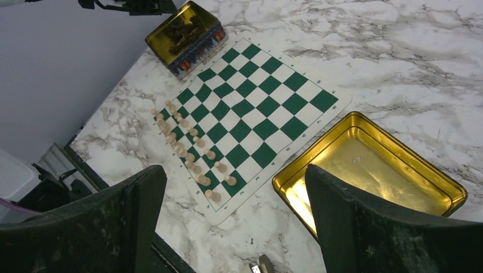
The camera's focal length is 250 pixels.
| end effector tip to the board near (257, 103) distance | 0.364 m |
